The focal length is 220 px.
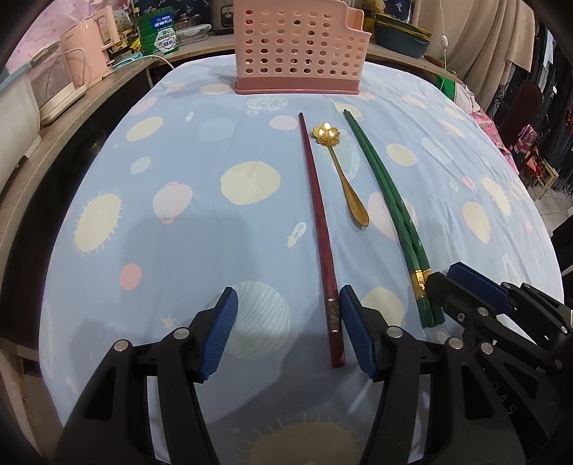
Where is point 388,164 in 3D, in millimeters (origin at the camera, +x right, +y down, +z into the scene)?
(95, -64, 185)

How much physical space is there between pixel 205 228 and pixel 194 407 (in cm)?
11.6

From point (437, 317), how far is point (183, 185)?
21.0cm

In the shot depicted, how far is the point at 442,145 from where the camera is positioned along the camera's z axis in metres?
0.217

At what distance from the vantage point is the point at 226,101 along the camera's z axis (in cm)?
23.5

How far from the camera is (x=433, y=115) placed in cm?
26.7

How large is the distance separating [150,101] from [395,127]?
1.165 feet

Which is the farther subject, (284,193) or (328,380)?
(284,193)

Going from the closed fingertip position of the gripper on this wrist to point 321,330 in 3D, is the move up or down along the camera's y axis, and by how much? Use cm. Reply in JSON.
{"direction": "down", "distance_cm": 2.0}

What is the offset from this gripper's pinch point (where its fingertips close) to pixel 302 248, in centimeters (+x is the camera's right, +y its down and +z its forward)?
(1.0, -2.4, 0.8)

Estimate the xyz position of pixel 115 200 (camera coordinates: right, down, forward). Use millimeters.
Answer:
(-155, -29, 153)

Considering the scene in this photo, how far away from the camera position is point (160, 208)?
0.490 feet

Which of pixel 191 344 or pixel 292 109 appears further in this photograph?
pixel 292 109

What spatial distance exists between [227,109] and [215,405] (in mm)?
275

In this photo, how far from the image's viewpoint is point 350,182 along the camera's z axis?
0.170 metres

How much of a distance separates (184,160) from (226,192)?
0.206ft

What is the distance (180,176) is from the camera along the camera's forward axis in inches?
6.57

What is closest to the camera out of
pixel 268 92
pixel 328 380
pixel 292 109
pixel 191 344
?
pixel 191 344

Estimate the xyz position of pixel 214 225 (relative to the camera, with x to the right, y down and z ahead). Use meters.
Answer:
(-0.049, -0.005, 0.144)

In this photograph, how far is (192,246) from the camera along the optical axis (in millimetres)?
135

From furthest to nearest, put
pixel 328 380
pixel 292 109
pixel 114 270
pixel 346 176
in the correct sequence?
pixel 292 109 → pixel 346 176 → pixel 114 270 → pixel 328 380

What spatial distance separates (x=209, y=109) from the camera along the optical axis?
0.224 metres

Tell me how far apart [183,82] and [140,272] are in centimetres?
33.4

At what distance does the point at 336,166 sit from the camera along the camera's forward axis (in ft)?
0.590

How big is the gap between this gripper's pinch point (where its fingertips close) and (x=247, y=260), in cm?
3.0

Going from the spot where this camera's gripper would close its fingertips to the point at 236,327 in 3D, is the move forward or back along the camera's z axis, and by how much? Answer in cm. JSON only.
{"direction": "back", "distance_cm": 1.9}

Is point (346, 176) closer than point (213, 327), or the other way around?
point (213, 327)
